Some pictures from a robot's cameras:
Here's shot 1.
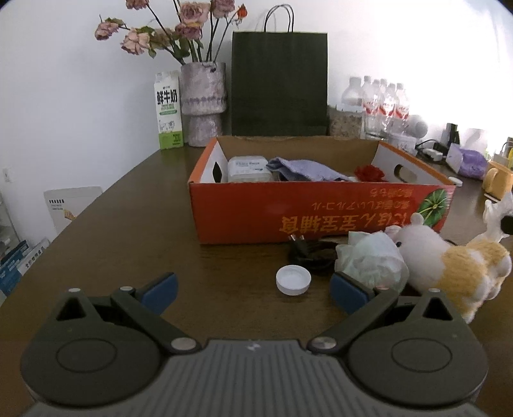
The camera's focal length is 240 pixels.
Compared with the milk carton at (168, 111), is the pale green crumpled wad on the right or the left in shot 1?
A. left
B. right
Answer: B. right
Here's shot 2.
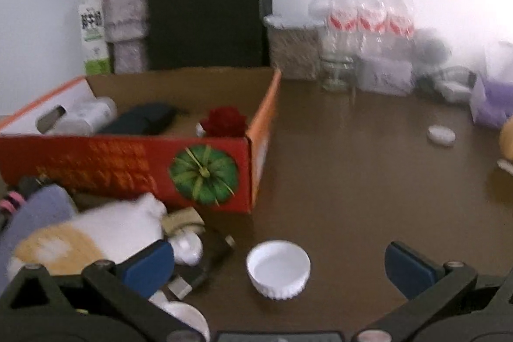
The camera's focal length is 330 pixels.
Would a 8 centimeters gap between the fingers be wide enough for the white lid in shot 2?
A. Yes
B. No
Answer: A. Yes
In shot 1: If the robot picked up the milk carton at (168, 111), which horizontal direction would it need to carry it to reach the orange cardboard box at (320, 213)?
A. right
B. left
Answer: A. right
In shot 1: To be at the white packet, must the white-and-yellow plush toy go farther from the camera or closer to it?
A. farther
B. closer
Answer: A. farther
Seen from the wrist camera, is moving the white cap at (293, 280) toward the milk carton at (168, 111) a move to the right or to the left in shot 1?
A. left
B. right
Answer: A. left
